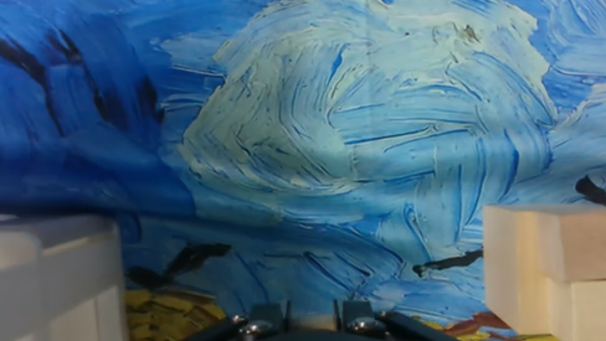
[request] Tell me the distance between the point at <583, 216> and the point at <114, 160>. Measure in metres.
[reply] Roughly 0.254 metres in a straight line.
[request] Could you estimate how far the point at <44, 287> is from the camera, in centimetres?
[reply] 24.8 centimetres, roughly.
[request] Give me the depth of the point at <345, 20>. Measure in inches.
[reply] About 13.3 inches from the camera.
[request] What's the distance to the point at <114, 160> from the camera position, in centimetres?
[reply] Depth: 33.8 centimetres.
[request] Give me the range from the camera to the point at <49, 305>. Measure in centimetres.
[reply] It's about 25.1 centimetres away.
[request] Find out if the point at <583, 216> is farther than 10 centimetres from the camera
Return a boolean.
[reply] true
